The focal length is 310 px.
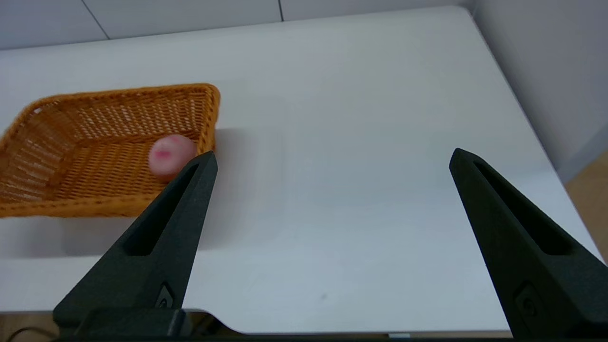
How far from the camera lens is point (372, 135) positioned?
0.431m

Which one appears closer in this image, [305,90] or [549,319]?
[549,319]

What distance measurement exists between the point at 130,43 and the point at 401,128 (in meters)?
0.594

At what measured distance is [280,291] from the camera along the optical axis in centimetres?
31.9

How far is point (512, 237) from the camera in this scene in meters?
0.084

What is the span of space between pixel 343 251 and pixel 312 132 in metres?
0.185

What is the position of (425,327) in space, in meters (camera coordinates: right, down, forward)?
(0.114, 0.145, 0.285)

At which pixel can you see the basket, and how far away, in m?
[95,142], 0.461 m

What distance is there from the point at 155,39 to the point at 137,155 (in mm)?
342

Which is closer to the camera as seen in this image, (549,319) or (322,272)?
(549,319)

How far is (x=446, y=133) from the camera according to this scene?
42.0 centimetres

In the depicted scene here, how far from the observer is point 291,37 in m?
0.600

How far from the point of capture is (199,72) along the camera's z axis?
1.846ft

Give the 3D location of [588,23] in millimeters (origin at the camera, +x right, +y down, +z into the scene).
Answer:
(302, -159, 327)

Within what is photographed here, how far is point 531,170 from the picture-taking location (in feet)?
1.224

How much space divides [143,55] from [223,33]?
0.166 m

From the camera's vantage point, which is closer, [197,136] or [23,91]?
[197,136]

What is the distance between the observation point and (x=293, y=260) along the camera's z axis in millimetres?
337
